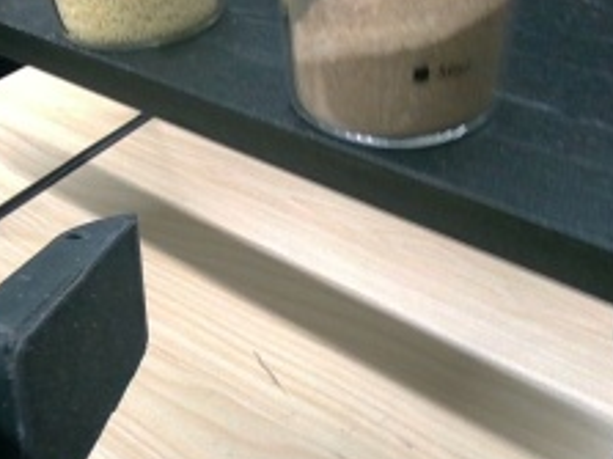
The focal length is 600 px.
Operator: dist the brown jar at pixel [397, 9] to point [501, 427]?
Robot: 26.5 centimetres or so.
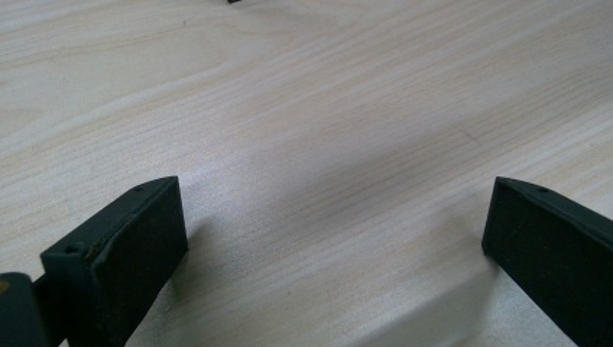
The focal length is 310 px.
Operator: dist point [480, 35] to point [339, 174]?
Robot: 9.6 centimetres or so.
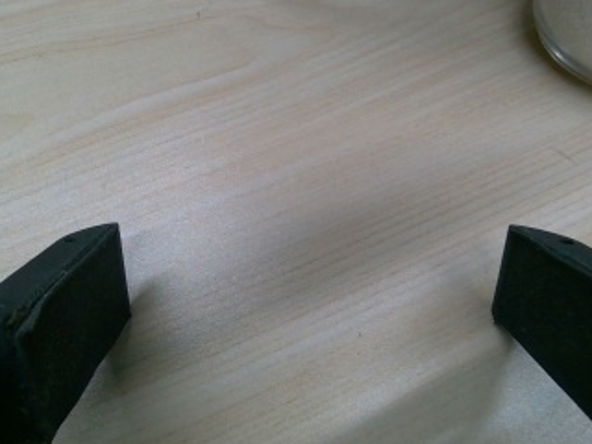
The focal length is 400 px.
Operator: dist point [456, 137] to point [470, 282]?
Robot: 4.7 centimetres or so.
